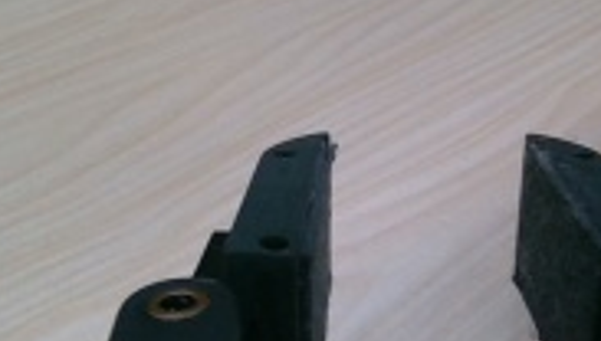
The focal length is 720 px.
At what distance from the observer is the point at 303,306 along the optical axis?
0.271 ft

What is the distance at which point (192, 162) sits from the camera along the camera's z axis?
295mm

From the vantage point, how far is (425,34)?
1.160ft

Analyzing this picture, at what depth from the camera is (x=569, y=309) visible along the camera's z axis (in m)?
0.09

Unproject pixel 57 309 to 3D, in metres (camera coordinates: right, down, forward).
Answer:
(-0.081, 0.047, 0.248)

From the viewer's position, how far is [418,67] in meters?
0.34

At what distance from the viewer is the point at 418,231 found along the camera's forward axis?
0.882 feet

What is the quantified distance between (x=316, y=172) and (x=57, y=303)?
0.17 metres

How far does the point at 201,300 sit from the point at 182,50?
0.920ft

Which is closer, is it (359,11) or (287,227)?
(287,227)

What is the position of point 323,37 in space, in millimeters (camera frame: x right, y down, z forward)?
(12, -65, 352)

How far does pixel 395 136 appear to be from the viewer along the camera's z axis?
0.998ft

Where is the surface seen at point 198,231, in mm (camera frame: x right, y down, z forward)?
(-37, 23, 270)

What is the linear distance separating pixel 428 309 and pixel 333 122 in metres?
0.10

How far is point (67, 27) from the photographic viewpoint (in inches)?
14.04

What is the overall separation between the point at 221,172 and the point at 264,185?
19.5 centimetres

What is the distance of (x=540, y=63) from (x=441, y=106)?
6.1cm

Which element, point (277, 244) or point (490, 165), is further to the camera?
point (490, 165)

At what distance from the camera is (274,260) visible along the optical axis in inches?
3.17

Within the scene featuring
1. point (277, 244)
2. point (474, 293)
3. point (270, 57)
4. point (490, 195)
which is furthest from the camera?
point (270, 57)

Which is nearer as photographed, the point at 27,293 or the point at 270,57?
the point at 27,293

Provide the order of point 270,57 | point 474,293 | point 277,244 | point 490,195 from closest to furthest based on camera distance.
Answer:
point 277,244 < point 474,293 < point 490,195 < point 270,57

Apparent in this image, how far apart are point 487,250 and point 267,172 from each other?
0.18 m
